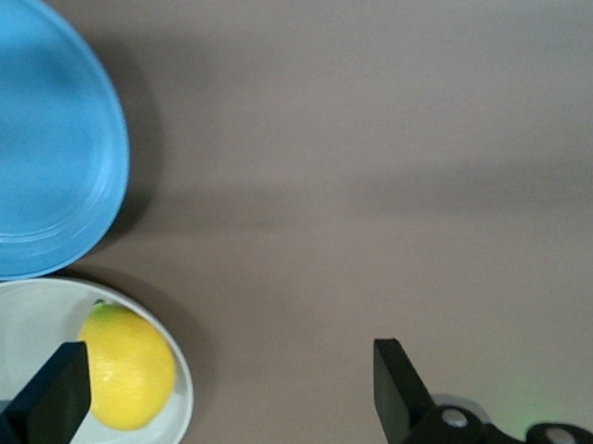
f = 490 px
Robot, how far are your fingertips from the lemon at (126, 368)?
approx. 184 millimeters

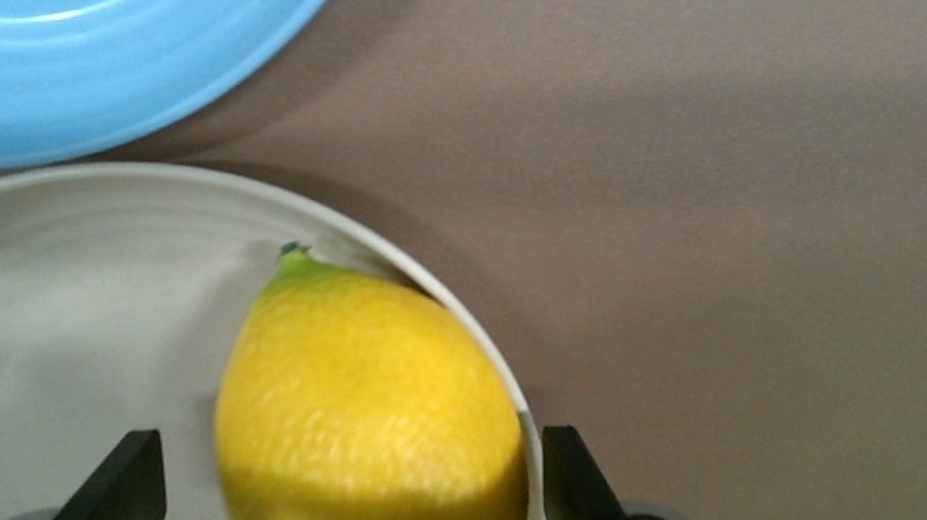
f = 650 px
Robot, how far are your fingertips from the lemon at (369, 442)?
approx. 44 millimeters

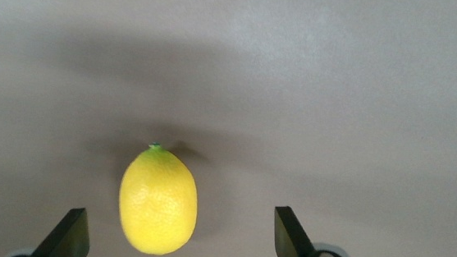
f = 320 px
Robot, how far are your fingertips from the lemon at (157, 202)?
approx. 45 millimeters

